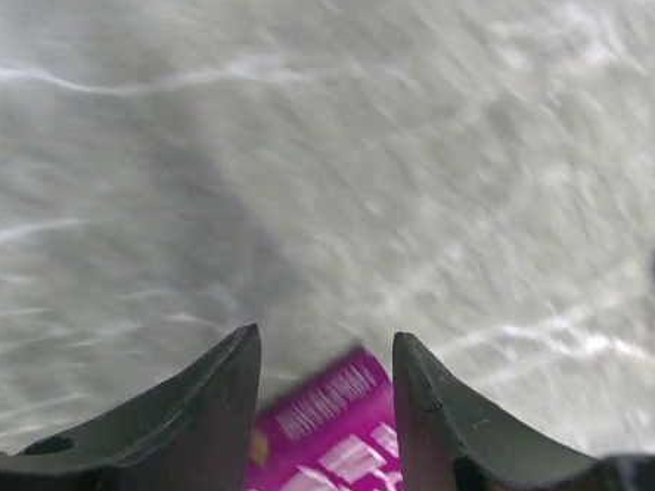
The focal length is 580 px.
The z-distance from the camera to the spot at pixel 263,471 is 0.216 m.
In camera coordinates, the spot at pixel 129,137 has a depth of 0.171 m.
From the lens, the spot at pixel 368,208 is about 0.209 m away.
